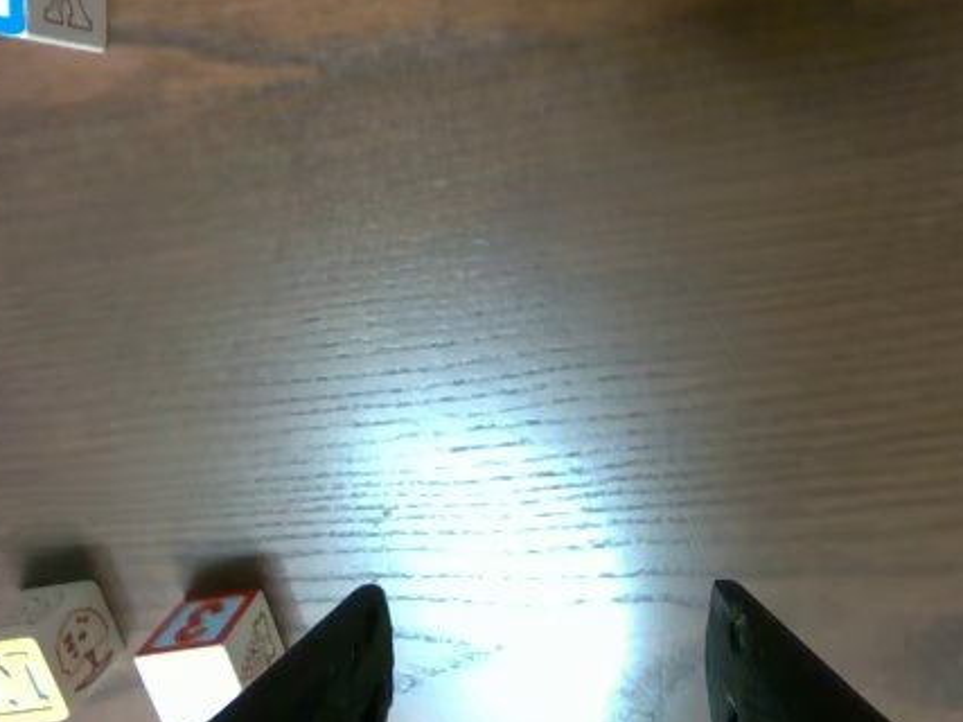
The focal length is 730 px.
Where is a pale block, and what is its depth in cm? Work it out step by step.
Position in the image: (43, 650)
Opposite edges: (8, 612), (76, 699)
Apparent size = sqrt((76 - 8)^2 + (699 - 612)^2) = 110 px
Actual size ≈ 3.6 cm
Depth = focal length * actual size / apparent size = 730 * 3.6 / 110 = 23.9 cm
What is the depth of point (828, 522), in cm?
22.3
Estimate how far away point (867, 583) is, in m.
0.228
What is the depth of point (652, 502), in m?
0.224
